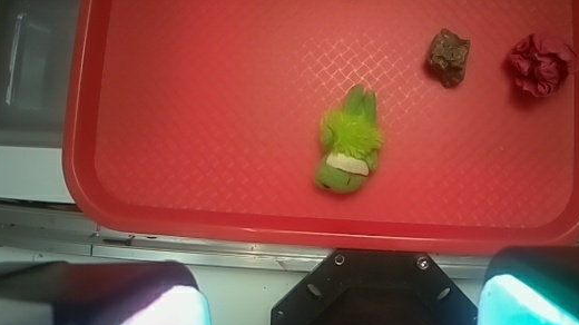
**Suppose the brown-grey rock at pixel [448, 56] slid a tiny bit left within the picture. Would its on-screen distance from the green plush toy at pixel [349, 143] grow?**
no

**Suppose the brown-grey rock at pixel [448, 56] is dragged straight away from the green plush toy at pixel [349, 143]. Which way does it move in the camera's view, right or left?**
right

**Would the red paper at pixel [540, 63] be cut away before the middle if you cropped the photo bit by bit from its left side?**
no

